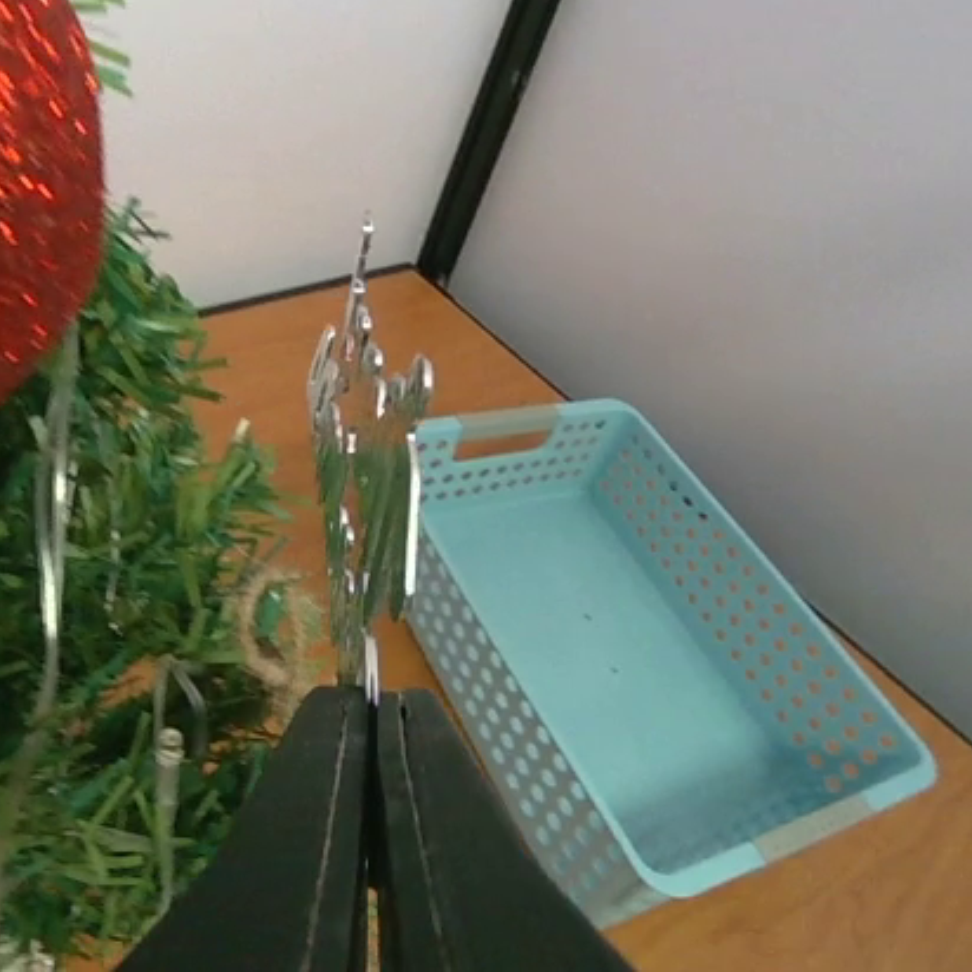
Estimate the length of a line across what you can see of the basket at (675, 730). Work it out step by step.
Real size: about 30.0 cm
Opposite edges: (519, 411), (763, 864)
Size in the image = sqrt((763 - 519)^2 + (864 - 411)^2) = 515 px
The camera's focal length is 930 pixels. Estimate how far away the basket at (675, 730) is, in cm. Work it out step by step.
Distance from the camera = focal length * real size / size in the image = 930 * 30.0 / 515 = 54.2 cm
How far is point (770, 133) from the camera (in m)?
0.683
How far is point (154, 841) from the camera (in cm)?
19.4
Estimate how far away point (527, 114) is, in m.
0.836
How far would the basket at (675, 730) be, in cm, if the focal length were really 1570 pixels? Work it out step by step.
Distance from the camera = focal length * real size / size in the image = 1570 * 30.0 / 515 = 91.5 cm
